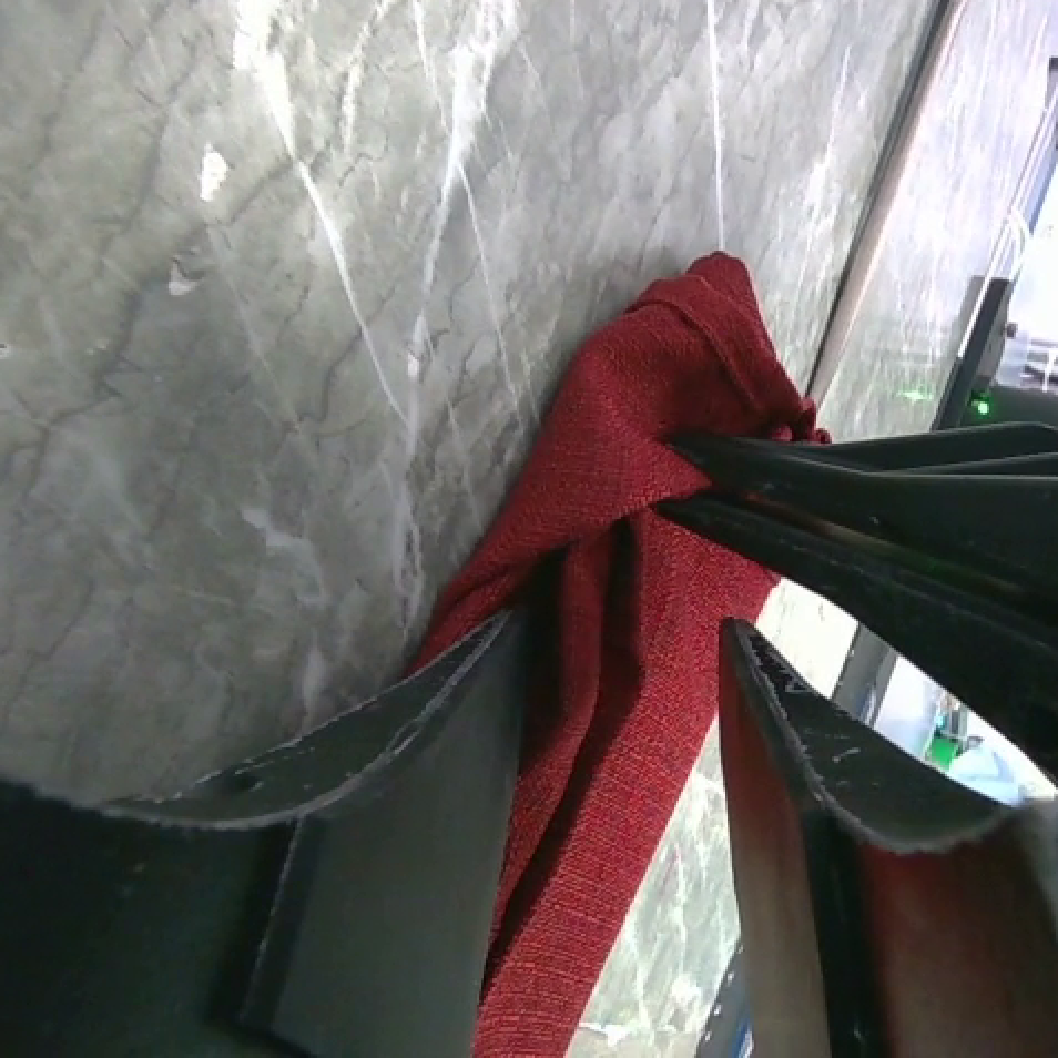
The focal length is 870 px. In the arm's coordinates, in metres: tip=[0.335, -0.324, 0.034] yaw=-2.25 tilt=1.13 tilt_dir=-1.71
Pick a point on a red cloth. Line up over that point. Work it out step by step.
Red cloth: at (635, 597)
Spot straight below the gripper: (619, 634)
Gap right in the image ≈ 0.014 m
Gap up in the image ≈ 0.000 m
Image right, in the arm's axes = (cos(yaw), sin(yaw)) = (cos(-2.25), sin(-2.25)) = (-0.628, -0.778)
Image up, in the arm's axes = (-sin(yaw), cos(yaw)) = (0.778, -0.628)
Move = gap right × image right + gap up × image up = 0.014 × (-0.628, -0.778) + 0.000 × (0.778, -0.628) = (-0.009, -0.011) m
New position = tip + move = (0.335, -0.324) + (-0.009, -0.011) = (0.326, -0.335) m
Length of the move = √((-0.009)² + (-0.011)²) = 0.014 m
Lined up before the move (within 0.02 m)? 0.014 < 0.02, so yes
